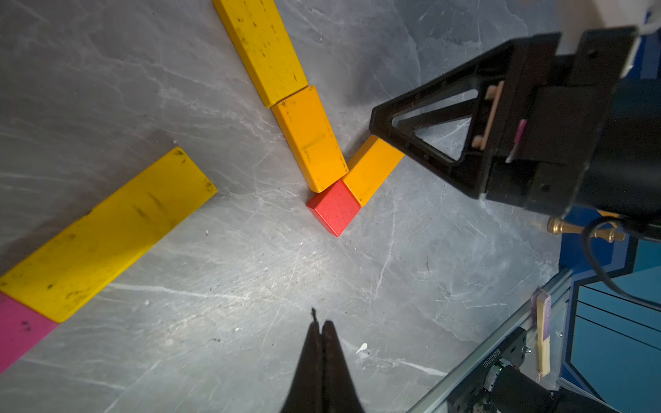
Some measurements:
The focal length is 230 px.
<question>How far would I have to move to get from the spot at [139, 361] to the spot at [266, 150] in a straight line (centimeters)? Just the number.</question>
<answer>14.3</answer>
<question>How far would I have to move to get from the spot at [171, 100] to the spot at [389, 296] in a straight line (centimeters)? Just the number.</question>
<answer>23.2</answer>
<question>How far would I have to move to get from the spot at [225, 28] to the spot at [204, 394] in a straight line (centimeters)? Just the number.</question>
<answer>22.2</answer>
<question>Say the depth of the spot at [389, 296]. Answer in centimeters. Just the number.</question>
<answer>23.5</answer>
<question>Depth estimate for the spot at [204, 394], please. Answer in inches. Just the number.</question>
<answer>6.3</answer>
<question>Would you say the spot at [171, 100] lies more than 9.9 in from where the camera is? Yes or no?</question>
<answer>no</answer>
